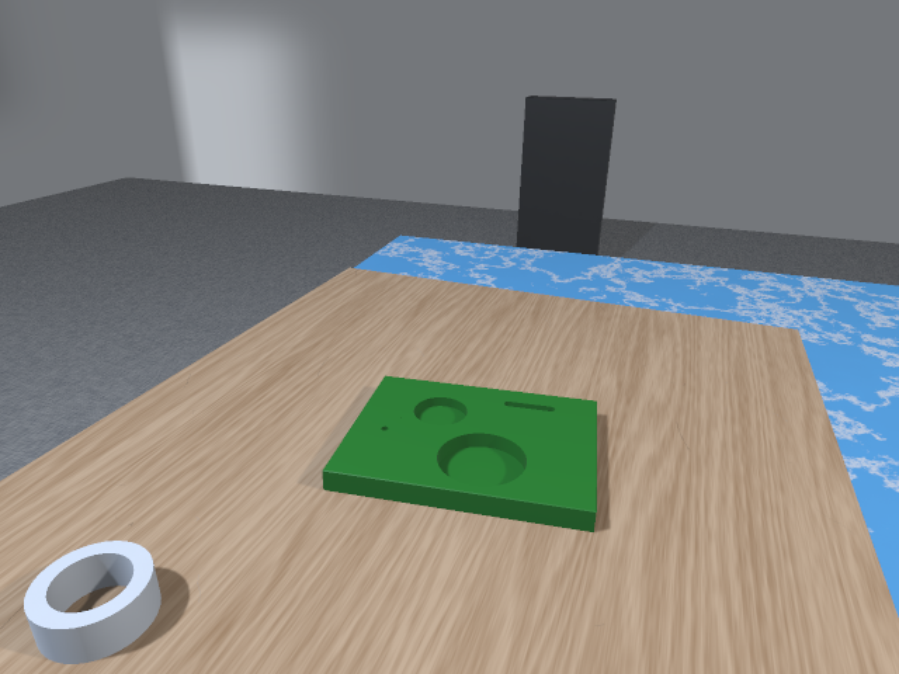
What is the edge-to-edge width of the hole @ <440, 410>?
3 cm
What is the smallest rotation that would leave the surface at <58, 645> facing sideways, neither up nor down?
0 deg
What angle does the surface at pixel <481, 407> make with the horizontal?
0 deg
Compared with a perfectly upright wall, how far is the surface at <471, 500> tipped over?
2 deg
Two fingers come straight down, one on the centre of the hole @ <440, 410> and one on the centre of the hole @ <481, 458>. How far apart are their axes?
6 cm
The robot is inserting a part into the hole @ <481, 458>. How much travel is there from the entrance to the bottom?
1 cm
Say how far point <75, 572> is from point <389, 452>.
16 cm
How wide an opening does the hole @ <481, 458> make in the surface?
5 cm
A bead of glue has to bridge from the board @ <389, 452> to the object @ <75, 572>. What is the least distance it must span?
9 cm
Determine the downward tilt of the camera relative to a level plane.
25 deg
